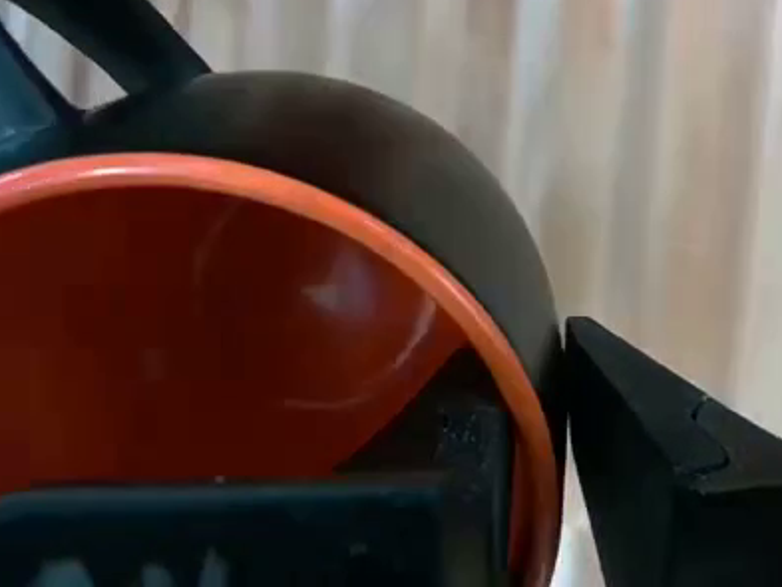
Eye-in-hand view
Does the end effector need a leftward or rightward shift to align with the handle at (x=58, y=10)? Left for the handle at (x=58, y=10).
